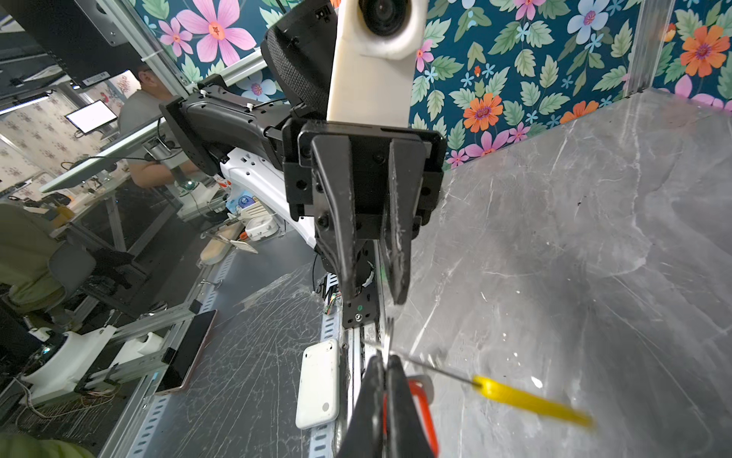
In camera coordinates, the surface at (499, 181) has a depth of 58.7 cm.
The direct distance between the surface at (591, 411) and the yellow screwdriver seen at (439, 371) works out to 17.2 cm.
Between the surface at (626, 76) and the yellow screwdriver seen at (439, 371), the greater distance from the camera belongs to the surface at (626, 76).
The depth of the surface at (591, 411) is 28.5 cm.
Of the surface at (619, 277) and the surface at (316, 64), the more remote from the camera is the surface at (619, 277).
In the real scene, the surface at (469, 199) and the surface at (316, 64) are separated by 46.3 cm, point to point.
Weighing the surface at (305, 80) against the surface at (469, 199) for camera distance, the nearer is the surface at (305, 80).
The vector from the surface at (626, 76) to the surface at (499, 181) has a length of 44.9 cm.
